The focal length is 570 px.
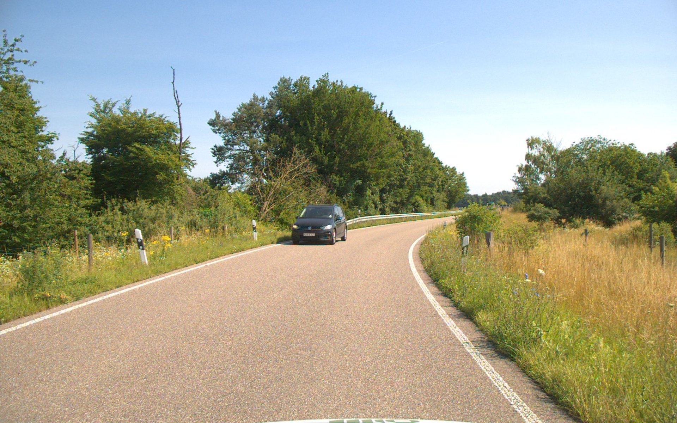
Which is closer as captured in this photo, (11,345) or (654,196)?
(11,345)

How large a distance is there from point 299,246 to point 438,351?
16300 mm

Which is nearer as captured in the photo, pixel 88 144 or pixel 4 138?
pixel 4 138

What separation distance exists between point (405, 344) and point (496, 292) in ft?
7.61

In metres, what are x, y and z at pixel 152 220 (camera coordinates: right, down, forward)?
(-9.03, 0.57, 26.89)

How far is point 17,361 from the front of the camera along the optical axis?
17.9 feet

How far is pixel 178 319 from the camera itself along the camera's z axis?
7.54 meters

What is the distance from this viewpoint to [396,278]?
12475 mm

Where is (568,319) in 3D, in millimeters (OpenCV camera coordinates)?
(3087, 1461, 7809)

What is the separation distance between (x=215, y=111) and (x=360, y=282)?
41469 mm

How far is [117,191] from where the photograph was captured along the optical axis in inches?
1195

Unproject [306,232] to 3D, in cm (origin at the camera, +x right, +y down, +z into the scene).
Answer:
(-160, 101, 2427)

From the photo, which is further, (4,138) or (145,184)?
(145,184)

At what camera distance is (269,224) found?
33606 millimetres

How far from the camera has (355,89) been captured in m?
48.8

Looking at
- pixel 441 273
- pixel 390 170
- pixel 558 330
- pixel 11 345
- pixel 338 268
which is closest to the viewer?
pixel 11 345

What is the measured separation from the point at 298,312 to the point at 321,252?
11.2 metres

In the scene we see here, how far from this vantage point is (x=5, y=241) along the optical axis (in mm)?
22477

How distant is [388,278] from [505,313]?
597 centimetres

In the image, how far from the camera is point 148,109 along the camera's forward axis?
28797mm

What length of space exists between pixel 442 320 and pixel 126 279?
21.4 ft

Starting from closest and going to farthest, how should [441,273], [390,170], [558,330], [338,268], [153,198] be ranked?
[558,330] < [441,273] < [338,268] < [153,198] < [390,170]

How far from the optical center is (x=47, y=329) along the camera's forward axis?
6924 millimetres
